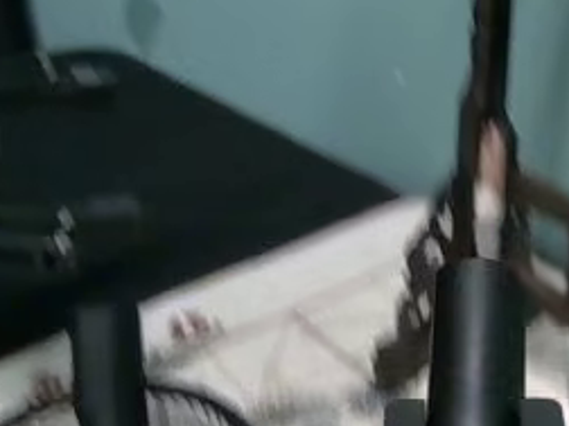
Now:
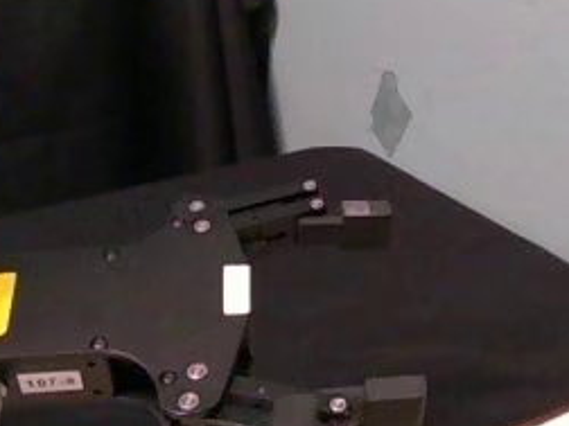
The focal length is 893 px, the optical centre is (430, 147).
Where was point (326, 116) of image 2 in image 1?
[81, 12]
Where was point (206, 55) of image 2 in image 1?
out of view
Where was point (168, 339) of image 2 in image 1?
out of view
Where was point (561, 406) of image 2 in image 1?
[278, 247]
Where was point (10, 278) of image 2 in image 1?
out of view
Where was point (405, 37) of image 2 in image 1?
out of view
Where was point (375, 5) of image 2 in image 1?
out of view
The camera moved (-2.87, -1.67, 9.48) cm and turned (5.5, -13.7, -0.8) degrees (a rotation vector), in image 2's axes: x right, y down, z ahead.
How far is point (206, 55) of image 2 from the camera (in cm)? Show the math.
In image 1: out of view, so can't triangulate
Depth ≈ 93.3 cm
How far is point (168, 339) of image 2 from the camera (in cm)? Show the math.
In image 1: out of view, so can't triangulate
Depth ≈ 26.9 cm
